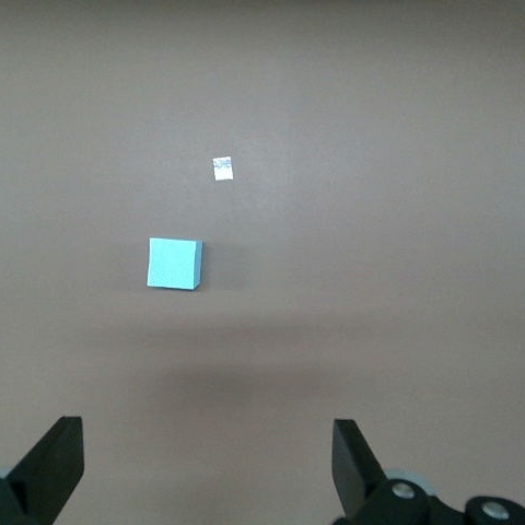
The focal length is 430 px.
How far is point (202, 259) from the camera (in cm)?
58.9
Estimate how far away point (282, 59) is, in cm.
56.2
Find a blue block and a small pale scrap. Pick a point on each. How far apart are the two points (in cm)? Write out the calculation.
Blue block: pixel (175, 257), depth ≈ 53.1 cm
Small pale scrap: pixel (222, 164), depth ≈ 57.7 cm
Offset in the image plane ≈ 14.0 cm
Depth offset = 57.7 - 53.1 = 4.6 cm
Total distance = √(offset in the image plane² + depth offset²) = √(14.0² + 4.6²) = 14.7 cm
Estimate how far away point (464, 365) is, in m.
0.59
